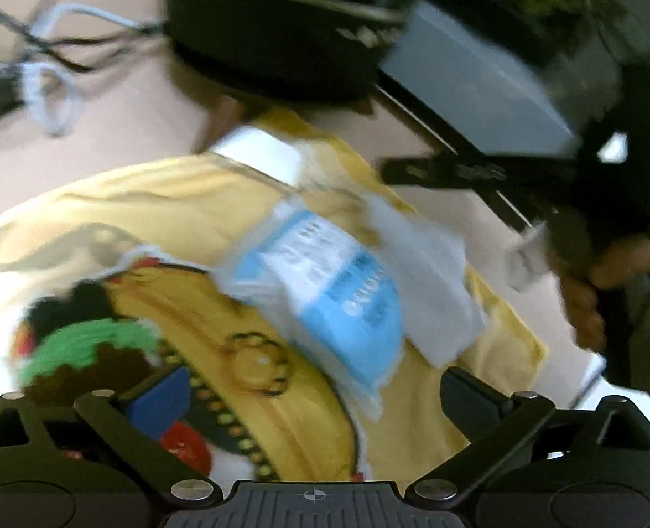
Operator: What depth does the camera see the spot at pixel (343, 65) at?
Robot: The depth is 11.1 inches.
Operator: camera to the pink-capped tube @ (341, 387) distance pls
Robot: I can't tell, because I don't see any pink-capped tube.
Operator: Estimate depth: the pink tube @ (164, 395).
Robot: No pink tube in view, so I can't say.
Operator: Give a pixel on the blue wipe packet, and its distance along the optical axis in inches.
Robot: (341, 292), 8.9 inches
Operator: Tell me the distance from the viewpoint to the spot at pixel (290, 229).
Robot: Estimated at 9.7 inches.
